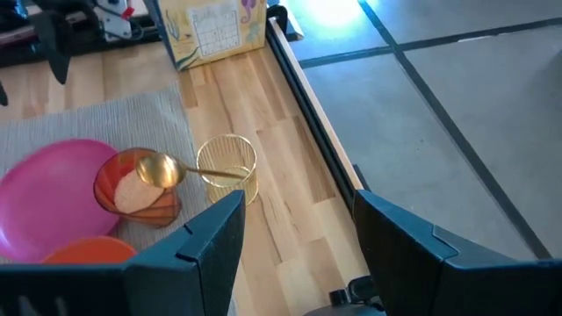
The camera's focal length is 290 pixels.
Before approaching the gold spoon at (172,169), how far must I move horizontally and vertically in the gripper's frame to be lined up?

Go 0.130m to the left and 0.068m down.

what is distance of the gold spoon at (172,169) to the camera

Its depth is about 0.317m.

